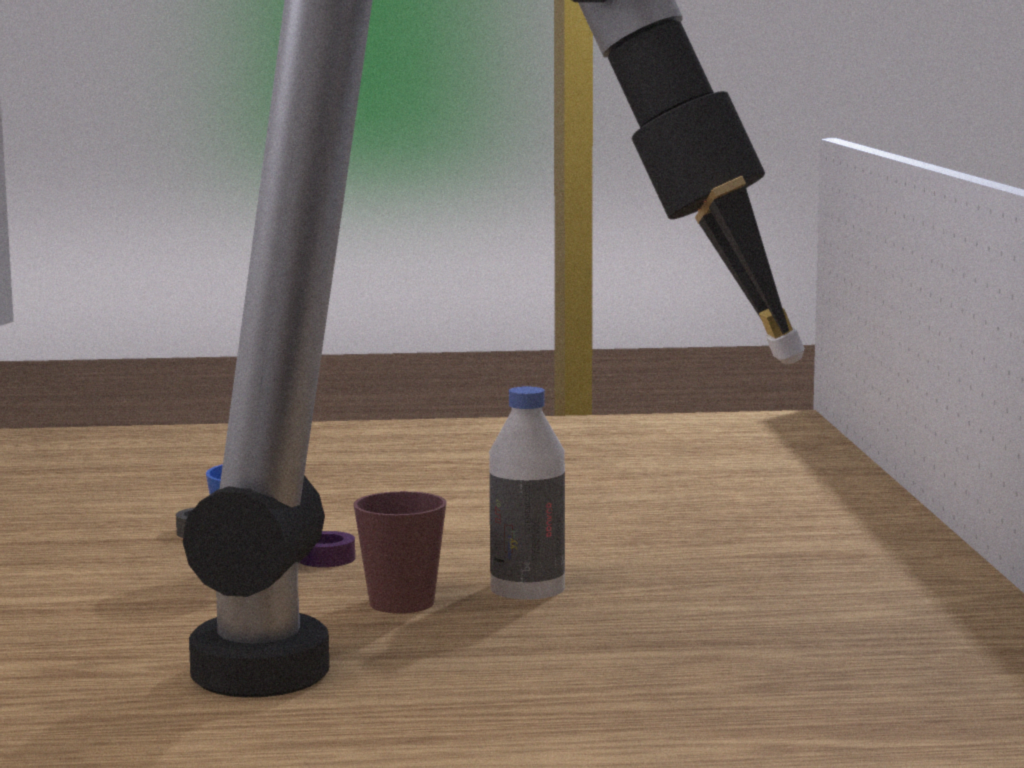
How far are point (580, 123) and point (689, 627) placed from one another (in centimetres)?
154.6

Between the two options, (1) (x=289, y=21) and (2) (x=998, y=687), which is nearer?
(1) (x=289, y=21)

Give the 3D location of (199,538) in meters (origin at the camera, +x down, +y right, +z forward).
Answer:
(0.111, -0.224, 1.348)

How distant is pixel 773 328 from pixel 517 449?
364 mm

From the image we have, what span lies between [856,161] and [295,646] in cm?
101.1

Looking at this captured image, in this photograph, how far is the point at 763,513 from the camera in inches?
72.52

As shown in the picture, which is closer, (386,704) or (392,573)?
(386,704)

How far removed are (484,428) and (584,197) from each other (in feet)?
2.70

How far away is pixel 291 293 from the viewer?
1.31 m

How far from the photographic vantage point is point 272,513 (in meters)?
1.33

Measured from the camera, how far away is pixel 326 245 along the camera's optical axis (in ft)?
4.31

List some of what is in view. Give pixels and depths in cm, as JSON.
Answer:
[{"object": "cup", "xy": [400, 548], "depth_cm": 152.6}]

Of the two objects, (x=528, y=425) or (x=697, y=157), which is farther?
(x=528, y=425)

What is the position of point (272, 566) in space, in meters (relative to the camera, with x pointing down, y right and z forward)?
(0.130, -0.171, 1.339)

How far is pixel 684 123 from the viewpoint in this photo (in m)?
1.24

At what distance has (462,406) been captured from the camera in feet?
17.85

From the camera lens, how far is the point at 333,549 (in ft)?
5.48

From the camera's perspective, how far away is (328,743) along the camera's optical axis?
1273mm
